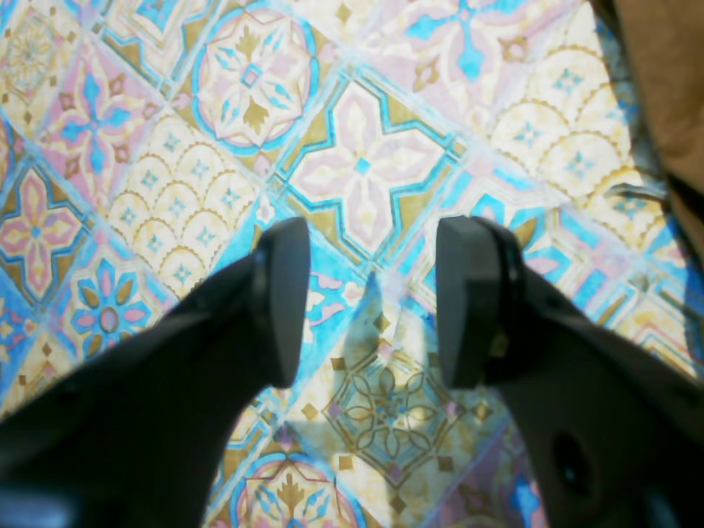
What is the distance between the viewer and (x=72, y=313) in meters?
0.292

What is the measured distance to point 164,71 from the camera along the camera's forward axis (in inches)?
10.45

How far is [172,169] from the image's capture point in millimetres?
262

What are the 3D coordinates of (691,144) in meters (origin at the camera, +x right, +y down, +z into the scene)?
(0.139, -0.049, 0.150)

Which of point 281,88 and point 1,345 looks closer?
point 281,88

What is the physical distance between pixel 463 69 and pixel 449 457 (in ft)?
0.644

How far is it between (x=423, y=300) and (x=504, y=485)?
0.098m

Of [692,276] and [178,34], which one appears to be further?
[178,34]

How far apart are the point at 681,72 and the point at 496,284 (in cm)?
15.2

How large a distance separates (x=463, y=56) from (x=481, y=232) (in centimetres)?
14.8

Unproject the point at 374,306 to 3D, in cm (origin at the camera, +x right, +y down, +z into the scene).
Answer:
(1.3, 2.3, 21.2)

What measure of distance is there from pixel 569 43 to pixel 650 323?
0.134 meters

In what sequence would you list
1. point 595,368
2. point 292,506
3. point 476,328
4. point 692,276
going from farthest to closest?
point 292,506
point 692,276
point 476,328
point 595,368

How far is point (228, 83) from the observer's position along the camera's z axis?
0.247 meters

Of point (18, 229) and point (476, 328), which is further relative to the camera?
point (18, 229)

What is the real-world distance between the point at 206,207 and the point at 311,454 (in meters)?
0.159

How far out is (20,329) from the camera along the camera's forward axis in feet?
1.019

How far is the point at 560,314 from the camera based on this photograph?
0.249ft

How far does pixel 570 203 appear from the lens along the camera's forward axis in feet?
0.583

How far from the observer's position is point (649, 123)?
0.510 ft

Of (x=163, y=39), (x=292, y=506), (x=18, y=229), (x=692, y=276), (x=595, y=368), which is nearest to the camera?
(x=595, y=368)

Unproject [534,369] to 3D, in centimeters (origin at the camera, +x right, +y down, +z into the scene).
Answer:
(3.9, 2.2, 8.1)

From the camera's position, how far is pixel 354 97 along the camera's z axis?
218mm
